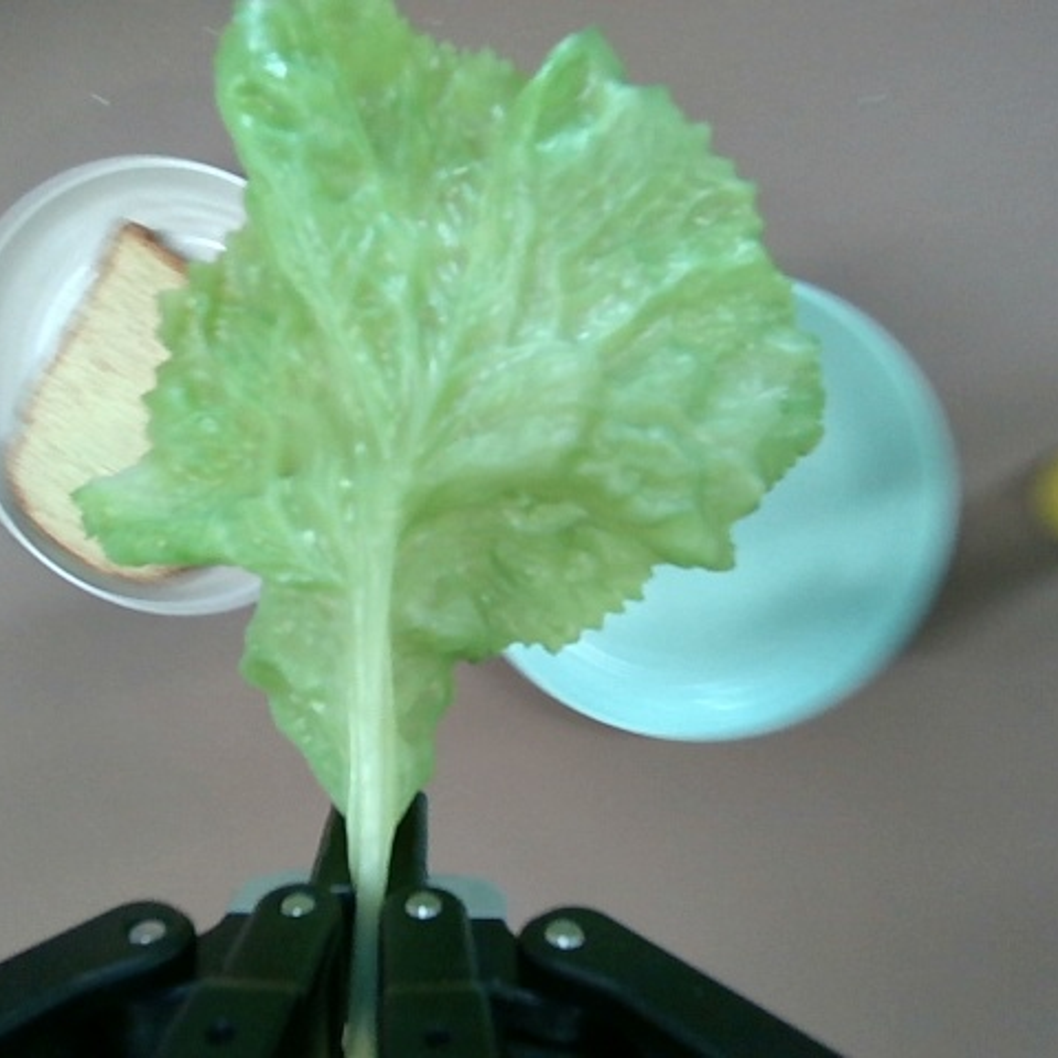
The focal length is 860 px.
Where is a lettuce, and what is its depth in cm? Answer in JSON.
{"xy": [459, 373], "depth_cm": 13.1}
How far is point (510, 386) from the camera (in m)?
0.133
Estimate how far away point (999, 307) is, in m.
0.348
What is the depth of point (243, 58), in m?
0.123
